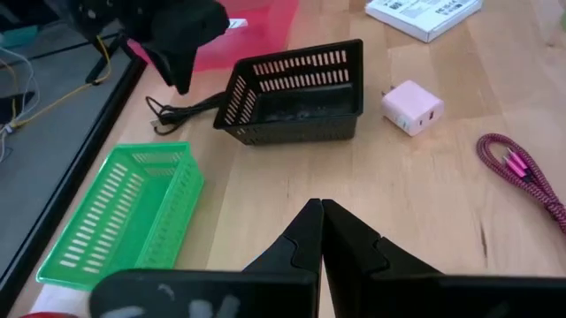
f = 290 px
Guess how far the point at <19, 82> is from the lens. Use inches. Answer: 119.5 in.
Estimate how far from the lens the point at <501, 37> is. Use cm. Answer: 32.1 cm.
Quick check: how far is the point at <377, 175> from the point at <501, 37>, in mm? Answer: 226 mm.
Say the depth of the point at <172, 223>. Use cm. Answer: 27.9 cm.
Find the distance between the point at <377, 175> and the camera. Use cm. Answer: 27.4 cm.
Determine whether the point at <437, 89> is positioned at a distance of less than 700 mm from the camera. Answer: Yes.
